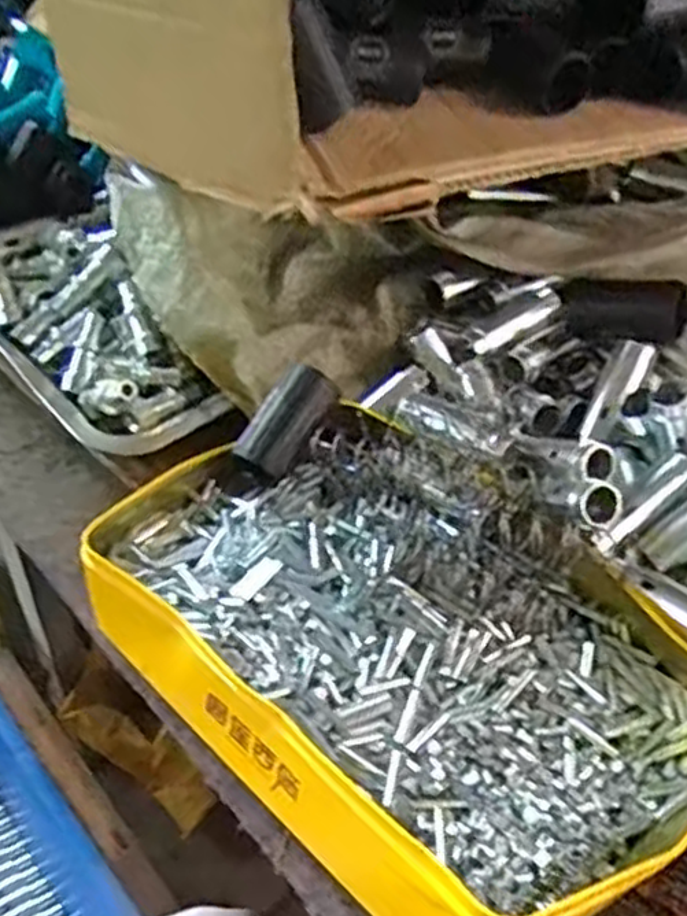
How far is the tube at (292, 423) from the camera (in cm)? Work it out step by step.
Endpoints: (320, 371), (252, 474)
Physical span ≈ 6.7 cm
Span in the image = √((320 - 252)² + (474 - 371)²) = 123 px
Focal length ≈ 880 px
Depth = focal length × physical span / span in the image = 880 × 6.7 / 123 = 47.9 cm
